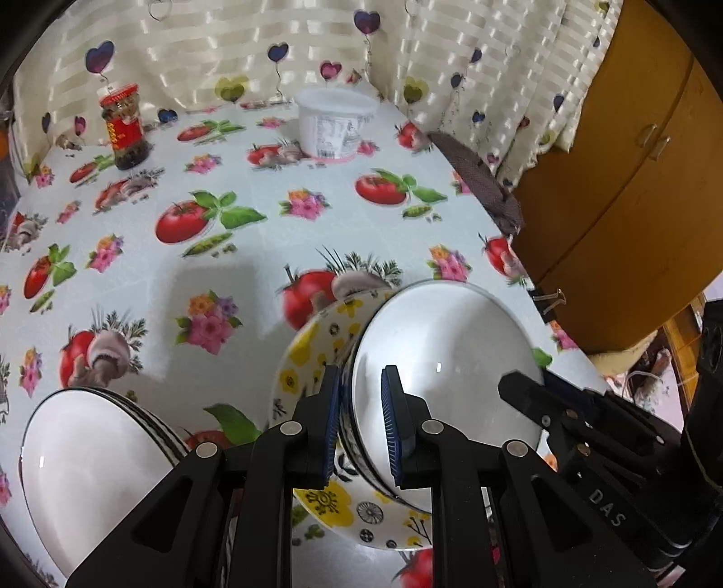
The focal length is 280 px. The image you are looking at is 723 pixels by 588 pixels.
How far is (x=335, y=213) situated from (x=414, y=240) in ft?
0.305

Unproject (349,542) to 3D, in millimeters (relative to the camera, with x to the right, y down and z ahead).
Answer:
(-7, 167, 141)

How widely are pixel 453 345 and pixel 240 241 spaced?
0.216m

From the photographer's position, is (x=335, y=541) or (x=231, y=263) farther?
(x=231, y=263)

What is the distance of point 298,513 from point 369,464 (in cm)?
10.2

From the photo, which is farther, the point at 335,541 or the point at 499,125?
the point at 499,125

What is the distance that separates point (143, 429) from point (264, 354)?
0.110 m

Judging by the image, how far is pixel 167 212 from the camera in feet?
0.830

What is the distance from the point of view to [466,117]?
2.127ft

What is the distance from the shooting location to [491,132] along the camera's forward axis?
0.675 metres

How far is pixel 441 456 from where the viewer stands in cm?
6.5

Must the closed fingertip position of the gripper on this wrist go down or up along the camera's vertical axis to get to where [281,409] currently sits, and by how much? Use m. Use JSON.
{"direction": "down", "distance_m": 0.024}

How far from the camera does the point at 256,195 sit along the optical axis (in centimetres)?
29.0

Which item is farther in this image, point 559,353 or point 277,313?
point 559,353

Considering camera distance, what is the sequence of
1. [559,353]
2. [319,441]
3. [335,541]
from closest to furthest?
1. [319,441]
2. [335,541]
3. [559,353]

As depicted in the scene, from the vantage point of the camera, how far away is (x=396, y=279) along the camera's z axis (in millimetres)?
266

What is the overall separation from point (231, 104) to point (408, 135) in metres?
0.370

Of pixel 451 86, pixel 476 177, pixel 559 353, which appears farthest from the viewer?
pixel 476 177

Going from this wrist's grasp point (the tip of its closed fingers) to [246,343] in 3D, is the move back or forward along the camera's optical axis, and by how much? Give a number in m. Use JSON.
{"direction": "forward", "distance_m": 0.073}

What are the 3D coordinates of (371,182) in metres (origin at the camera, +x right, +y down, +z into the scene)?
(0.015, -0.160, 0.343)

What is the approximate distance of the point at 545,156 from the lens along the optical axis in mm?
682

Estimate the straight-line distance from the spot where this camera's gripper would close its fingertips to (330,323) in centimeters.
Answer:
5.6

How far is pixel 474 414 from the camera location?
14.8 cm

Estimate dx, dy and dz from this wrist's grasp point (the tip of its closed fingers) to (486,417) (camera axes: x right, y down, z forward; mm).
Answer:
(76, 32, 13)

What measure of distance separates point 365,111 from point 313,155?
0.098m

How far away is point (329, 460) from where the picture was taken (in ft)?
0.238

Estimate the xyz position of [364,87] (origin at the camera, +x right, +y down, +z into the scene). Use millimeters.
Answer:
(11, -437, 439)
